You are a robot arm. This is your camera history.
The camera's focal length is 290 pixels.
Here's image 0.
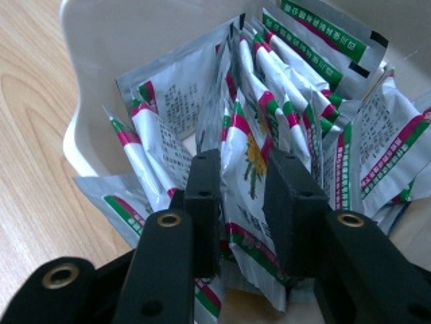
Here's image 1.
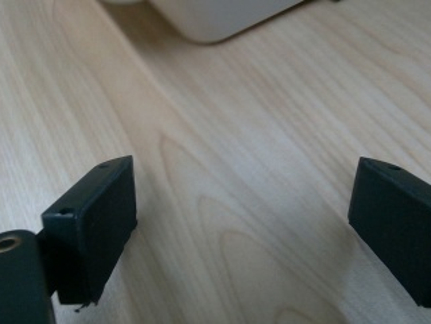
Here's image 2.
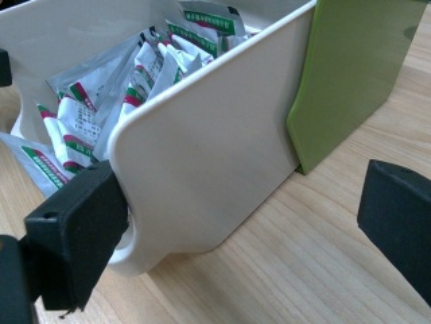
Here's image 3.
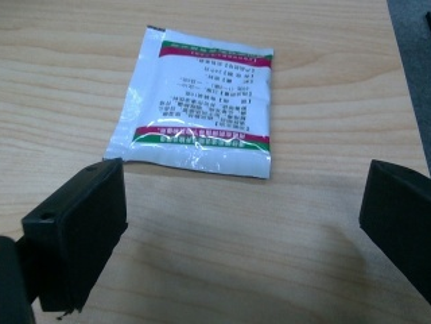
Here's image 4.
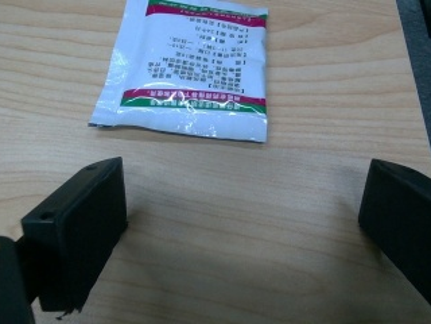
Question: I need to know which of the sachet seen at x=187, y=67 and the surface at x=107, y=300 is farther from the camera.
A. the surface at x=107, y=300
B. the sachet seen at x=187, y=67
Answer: B. the sachet seen at x=187, y=67

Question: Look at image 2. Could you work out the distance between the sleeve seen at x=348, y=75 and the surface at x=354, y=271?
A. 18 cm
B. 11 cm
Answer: B. 11 cm

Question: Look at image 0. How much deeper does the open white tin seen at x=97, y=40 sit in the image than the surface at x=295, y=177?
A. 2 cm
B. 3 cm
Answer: B. 3 cm

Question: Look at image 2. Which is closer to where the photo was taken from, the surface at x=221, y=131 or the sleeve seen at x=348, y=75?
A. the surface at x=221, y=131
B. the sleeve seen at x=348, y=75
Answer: A. the surface at x=221, y=131

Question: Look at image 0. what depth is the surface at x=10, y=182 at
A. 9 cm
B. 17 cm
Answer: B. 17 cm

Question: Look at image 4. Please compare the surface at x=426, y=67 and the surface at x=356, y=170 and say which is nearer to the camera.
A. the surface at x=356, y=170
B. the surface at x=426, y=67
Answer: A. the surface at x=356, y=170

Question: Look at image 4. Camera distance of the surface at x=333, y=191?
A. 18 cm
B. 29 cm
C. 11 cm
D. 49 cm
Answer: C. 11 cm

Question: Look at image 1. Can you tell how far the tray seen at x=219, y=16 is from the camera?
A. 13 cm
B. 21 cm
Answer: A. 13 cm

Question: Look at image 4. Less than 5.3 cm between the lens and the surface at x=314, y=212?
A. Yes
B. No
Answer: B. No

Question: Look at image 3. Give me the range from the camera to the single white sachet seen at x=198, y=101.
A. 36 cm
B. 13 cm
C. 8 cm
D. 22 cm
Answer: B. 13 cm

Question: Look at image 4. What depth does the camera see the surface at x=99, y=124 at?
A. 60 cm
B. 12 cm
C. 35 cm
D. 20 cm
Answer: B. 12 cm

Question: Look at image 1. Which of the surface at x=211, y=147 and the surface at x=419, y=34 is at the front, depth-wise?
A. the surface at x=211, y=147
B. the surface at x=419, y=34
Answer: A. the surface at x=211, y=147

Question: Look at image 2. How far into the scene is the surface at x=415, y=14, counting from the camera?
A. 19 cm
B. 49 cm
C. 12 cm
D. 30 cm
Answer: A. 19 cm

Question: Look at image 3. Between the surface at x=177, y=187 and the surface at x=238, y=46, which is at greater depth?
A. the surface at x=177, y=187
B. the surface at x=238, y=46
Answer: B. the surface at x=238, y=46

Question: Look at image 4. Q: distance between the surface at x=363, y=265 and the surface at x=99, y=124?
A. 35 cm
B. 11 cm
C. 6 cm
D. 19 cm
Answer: B. 11 cm

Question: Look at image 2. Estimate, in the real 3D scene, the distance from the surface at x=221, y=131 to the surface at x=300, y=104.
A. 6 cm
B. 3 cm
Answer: A. 6 cm

